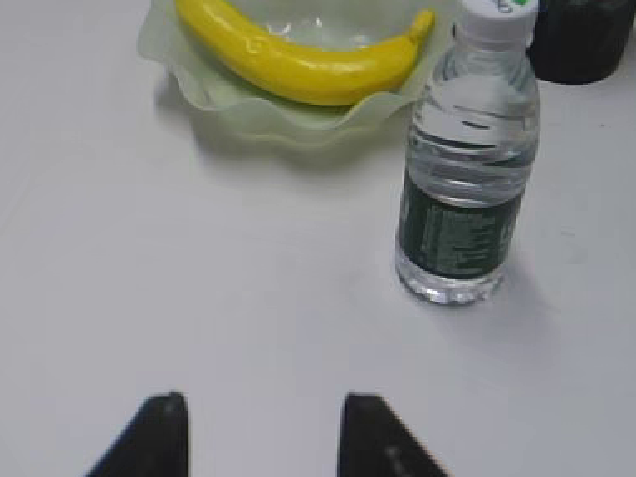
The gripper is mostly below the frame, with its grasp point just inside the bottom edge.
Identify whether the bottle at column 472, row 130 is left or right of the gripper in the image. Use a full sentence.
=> From the hand's current position, the bottle at column 472, row 130 is to the right.
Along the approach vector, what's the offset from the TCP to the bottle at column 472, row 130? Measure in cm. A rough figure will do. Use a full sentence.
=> The fingertips would come level with the bottle at column 472, row 130 after a forward move of 25 centimetres.
